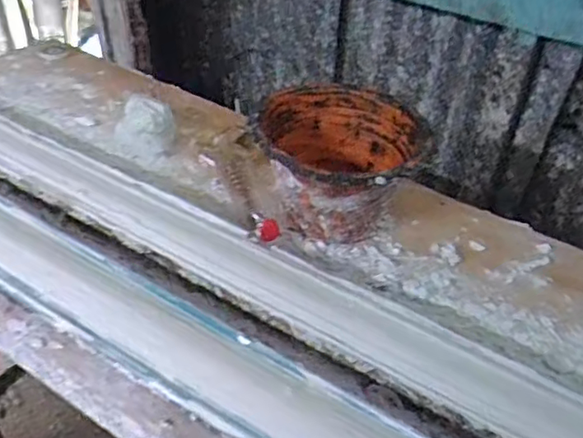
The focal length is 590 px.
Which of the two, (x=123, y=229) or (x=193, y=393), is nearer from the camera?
(x=193, y=393)

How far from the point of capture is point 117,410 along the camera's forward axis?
67.9cm

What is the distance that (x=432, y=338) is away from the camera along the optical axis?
685 mm

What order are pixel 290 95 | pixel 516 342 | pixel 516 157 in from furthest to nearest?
pixel 516 157, pixel 290 95, pixel 516 342

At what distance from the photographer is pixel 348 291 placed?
2.432ft

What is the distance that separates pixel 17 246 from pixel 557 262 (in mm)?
752

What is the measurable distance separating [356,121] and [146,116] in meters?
0.36

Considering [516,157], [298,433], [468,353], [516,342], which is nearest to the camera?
[298,433]

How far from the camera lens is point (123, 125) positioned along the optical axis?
1.05 m

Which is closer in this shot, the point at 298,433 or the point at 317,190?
the point at 298,433

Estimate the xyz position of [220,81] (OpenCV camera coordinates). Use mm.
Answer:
(-218, -421, 1806)

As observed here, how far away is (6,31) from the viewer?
7.194 ft

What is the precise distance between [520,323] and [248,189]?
0.44 m

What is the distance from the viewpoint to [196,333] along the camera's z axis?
0.68 m

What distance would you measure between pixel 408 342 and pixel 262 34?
1.19m

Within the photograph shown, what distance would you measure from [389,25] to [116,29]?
2.668ft

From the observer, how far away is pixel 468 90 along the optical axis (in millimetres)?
1360

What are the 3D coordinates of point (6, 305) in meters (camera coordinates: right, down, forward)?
(-0.359, 0.109, 0.746)

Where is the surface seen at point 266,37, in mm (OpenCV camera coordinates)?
(-70, -505, 1644)

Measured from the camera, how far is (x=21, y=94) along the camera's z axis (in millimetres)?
1168

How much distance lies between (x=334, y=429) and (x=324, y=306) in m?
0.16

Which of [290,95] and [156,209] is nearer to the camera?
[156,209]

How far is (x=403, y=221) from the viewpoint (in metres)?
0.94
